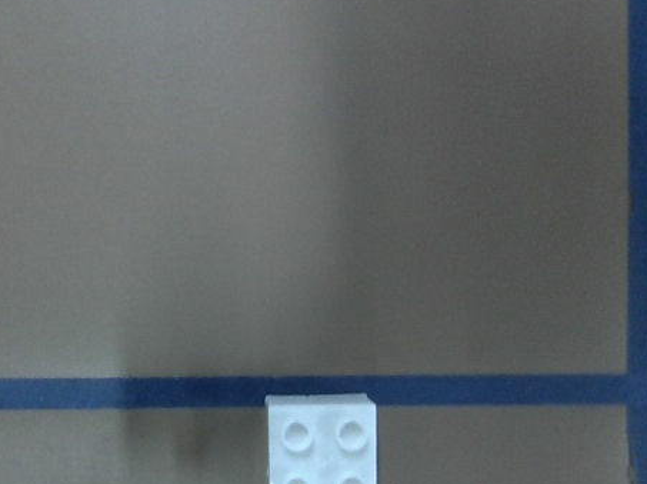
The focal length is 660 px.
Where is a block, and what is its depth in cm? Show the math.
Pixel: (322, 433)
Endpoints: (268, 455), (375, 453)
Size in pixels = sqrt((375 - 268)**2 + (455 - 453)**2) = 107 px
Real size ~ 3.1 cm
Depth = focal length * real size / size in pixels = 660 * 3.1 / 107 = 19.1 cm
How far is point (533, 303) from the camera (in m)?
0.21
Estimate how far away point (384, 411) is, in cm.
21.1
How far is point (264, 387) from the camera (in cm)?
21.1
